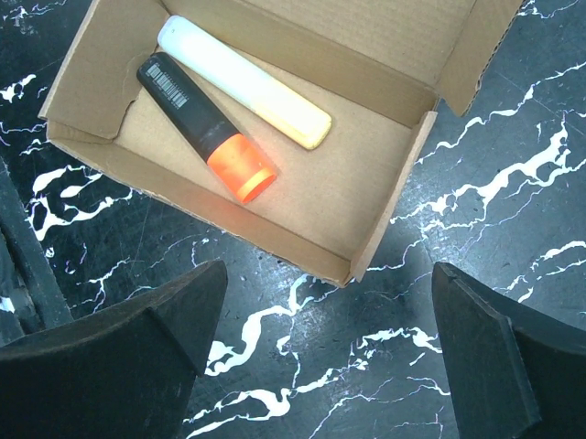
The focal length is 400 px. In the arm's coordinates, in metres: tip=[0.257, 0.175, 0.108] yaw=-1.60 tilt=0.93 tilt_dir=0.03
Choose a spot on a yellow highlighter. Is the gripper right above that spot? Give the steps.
Yellow highlighter: at (199, 50)
Where the gripper would land: (341, 261)
Error right in the image ≈ -0.085 m
Error up in the image ≈ 0.126 m
Image right, in the arm's axes = (cos(yaw), sin(yaw)) = (cos(-1.60), sin(-1.60)) = (-0.029, -1.000)
Image up, in the arm's axes = (-sin(yaw), cos(yaw)) = (1.000, -0.029)
Move = error right · image right + error up · image up = -0.085 · (-0.029, -1.000) + 0.126 · (1.000, -0.029) = (0.128, 0.081) m
Goal = tip + move = (0.257, 0.175) + (0.128, 0.081) = (0.385, 0.256) m
Length of the move = √(0.128² + 0.081²) = 0.151 m
Lined up (within 0.02 m)? 0.151 ≥ 0.02, so no
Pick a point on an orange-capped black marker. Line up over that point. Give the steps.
Orange-capped black marker: at (228, 153)
Where the gripper would land: (341, 261)
Error right in the image ≈ -0.065 m
Error up in the image ≈ 0.063 m
Image right, in the arm's axes = (cos(yaw), sin(yaw)) = (cos(-1.60), sin(-1.60)) = (-0.029, -1.000)
Image up, in the arm's axes = (-sin(yaw), cos(yaw)) = (1.000, -0.029)
Move = error right · image right + error up · image up = -0.065 · (-0.029, -1.000) + 0.063 · (1.000, -0.029) = (0.065, 0.063) m
Goal = tip + move = (0.257, 0.175) + (0.065, 0.063) = (0.322, 0.238) m
Length of the move = √(0.065² + 0.063²) = 0.091 m
Lined up to begin with (within 0.02 m)? 0.091 ≥ 0.02, so no
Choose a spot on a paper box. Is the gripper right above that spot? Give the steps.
Paper box: at (371, 55)
Where the gripper would land: (341, 261)
Error right in the image ≈ 0.017 m
Error up in the image ≈ 0.100 m
Image right, in the arm's axes = (cos(yaw), sin(yaw)) = (cos(-1.60), sin(-1.60)) = (-0.029, -1.000)
Image up, in the arm's axes = (-sin(yaw), cos(yaw)) = (1.000, -0.029)
Move = error right · image right + error up · image up = 0.017 · (-0.029, -1.000) + 0.100 · (1.000, -0.029) = (0.100, -0.020) m
Goal = tip + move = (0.257, 0.175) + (0.100, -0.020) = (0.357, 0.155) m
Length of the move = √(0.100² + (-0.020)²) = 0.102 m
Lined up (within 0.02 m)? 0.102 ≥ 0.02, so no
